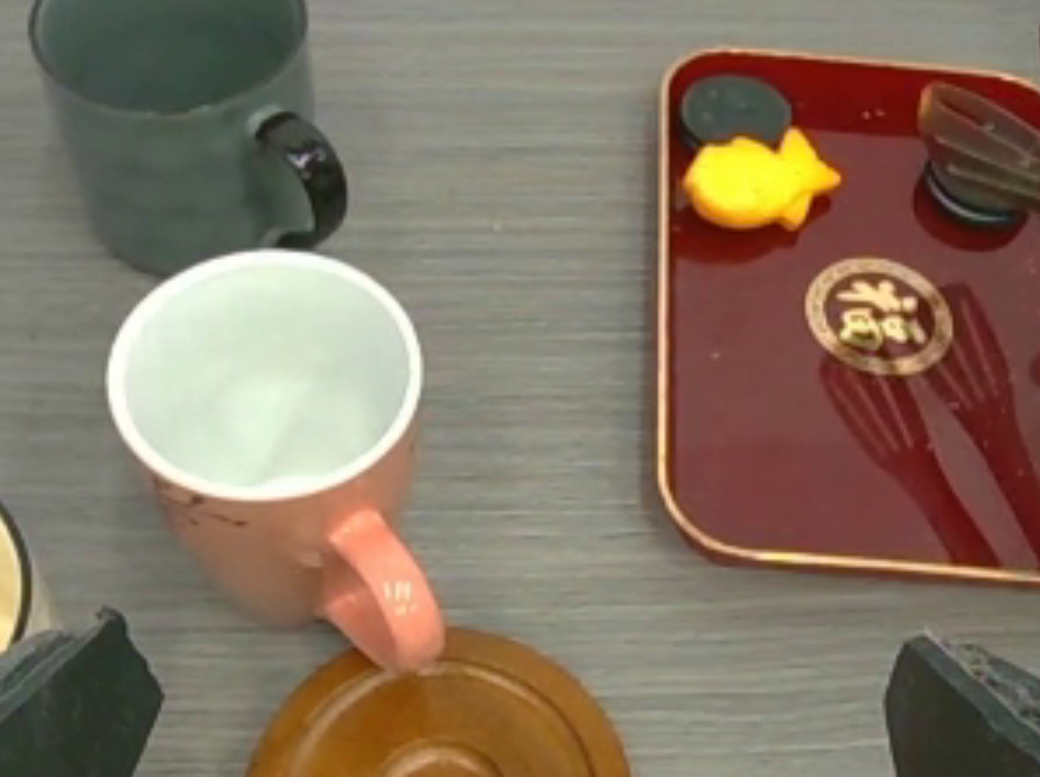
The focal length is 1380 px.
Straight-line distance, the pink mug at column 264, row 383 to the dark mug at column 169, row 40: 16 cm.
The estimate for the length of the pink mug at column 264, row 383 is 11 cm.
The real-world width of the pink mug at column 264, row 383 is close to 7 cm.
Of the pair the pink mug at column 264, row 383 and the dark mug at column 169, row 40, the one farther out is the dark mug.
